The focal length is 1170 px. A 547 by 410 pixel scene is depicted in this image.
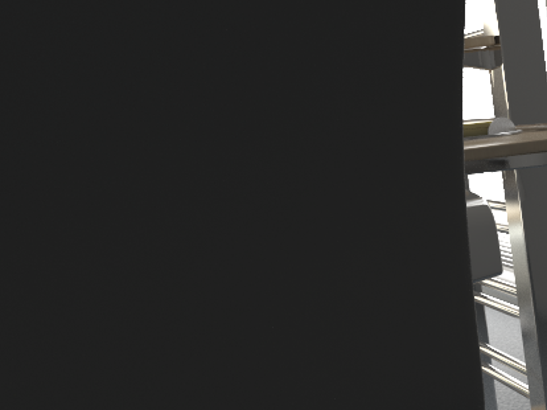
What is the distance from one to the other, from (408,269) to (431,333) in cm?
6

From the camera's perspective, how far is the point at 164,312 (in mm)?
954

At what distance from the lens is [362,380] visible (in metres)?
1.03

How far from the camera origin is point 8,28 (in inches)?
33.6

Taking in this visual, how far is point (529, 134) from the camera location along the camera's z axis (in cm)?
165

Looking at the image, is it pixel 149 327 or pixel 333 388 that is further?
pixel 333 388

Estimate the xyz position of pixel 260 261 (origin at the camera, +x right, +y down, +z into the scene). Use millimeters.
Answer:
(-11, 46, 983)

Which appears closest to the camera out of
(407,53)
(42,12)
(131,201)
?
(42,12)

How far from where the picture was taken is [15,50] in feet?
2.83

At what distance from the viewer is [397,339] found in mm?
1039

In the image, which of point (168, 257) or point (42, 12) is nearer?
point (42, 12)

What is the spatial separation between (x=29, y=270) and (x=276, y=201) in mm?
211

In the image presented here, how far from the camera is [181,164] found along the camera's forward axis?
37.1 inches

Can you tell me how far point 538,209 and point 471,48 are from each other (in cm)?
28

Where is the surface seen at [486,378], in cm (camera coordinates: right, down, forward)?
(43, 35, 240)

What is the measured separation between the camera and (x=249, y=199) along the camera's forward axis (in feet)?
3.19

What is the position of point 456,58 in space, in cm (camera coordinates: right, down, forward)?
(16, -13, 102)

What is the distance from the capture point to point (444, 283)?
105 centimetres

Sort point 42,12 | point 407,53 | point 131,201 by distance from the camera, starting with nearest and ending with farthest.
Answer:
point 42,12, point 131,201, point 407,53

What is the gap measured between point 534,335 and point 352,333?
38.4 inches

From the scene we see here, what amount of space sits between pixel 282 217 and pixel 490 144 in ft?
1.85

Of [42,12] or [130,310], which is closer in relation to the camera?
[42,12]

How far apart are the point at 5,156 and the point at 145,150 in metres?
0.11
